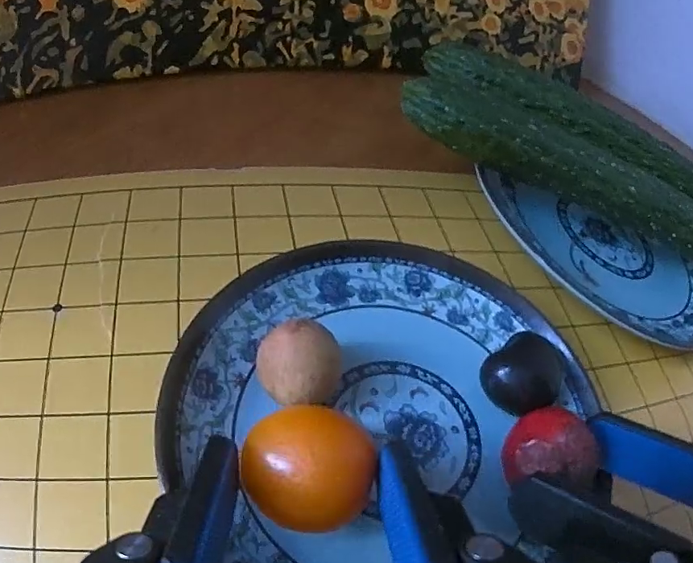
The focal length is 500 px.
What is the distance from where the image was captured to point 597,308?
187 millimetres

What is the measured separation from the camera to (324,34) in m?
0.316

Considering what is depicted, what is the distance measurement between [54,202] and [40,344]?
0.263 ft

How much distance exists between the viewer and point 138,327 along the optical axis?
0.162 meters

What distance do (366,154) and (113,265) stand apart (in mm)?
147

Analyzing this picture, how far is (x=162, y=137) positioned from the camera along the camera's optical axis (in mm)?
245

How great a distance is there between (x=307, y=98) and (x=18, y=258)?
0.199 metres

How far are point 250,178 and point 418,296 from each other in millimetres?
100

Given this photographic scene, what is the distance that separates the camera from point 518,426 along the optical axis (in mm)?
139

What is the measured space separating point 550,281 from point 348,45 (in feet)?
0.721

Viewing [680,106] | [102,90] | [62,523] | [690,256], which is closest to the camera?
[62,523]

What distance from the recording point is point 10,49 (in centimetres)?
23.8

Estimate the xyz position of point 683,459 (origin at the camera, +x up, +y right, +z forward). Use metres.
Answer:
(-0.049, 0.101, 0.114)

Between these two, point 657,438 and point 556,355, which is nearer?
point 657,438

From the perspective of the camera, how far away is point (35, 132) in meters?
0.237

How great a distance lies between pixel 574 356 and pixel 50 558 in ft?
0.614

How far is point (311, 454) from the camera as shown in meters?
0.109

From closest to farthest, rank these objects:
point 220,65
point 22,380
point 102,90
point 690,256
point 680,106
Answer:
point 22,380 → point 690,256 → point 102,90 → point 220,65 → point 680,106

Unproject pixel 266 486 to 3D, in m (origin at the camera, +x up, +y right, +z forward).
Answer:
(-0.048, -0.018, 0.108)

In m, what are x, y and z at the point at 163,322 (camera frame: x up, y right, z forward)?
(-0.014, -0.065, 0.166)

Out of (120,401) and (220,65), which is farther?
(220,65)

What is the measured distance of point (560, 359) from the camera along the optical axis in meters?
0.157

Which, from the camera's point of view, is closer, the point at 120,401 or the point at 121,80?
the point at 120,401
